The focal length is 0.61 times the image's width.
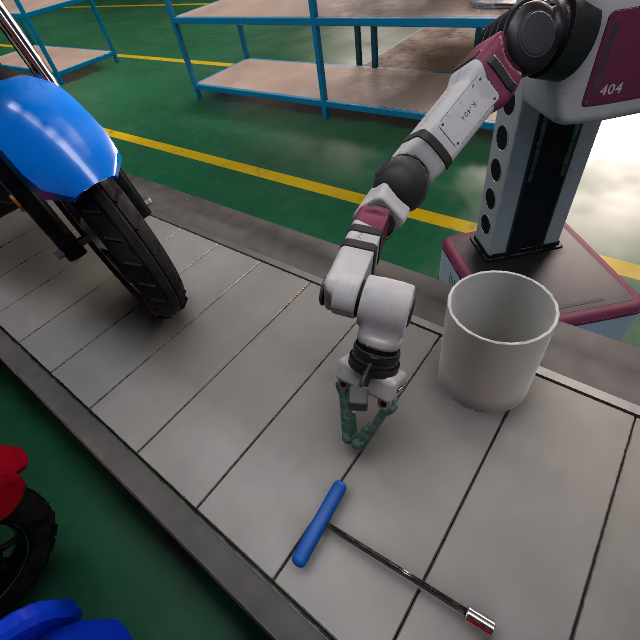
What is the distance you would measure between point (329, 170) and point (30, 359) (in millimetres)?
1703

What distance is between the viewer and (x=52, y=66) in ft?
13.245

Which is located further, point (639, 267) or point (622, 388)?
point (639, 267)

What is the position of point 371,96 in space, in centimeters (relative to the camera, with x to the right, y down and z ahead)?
(31.7, -137.6, 247.6)

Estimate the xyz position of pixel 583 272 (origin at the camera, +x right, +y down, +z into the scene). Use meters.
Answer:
(0.702, -0.127, 1.072)

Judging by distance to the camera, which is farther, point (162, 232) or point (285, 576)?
point (162, 232)

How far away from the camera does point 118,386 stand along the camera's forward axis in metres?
0.759

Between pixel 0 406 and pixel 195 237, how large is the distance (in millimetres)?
948

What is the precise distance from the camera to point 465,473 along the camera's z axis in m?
0.565

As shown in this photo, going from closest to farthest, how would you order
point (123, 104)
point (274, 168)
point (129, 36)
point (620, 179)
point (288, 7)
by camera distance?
1. point (620, 179)
2. point (274, 168)
3. point (288, 7)
4. point (123, 104)
5. point (129, 36)

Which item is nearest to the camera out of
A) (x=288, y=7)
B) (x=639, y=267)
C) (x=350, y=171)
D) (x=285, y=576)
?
(x=285, y=576)

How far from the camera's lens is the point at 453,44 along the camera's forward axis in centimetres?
303.4

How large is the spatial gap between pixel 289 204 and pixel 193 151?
1017 mm

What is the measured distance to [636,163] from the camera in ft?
5.895

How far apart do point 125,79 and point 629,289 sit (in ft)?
15.131

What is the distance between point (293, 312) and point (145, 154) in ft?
7.756

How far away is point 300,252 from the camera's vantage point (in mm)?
963

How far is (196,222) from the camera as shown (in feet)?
3.676

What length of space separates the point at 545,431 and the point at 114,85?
4.689 meters

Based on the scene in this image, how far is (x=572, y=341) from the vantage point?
2.262 ft

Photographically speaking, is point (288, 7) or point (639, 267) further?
point (288, 7)

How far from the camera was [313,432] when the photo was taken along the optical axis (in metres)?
0.640

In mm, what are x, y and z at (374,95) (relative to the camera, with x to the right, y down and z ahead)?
(336, -1384, 2481)
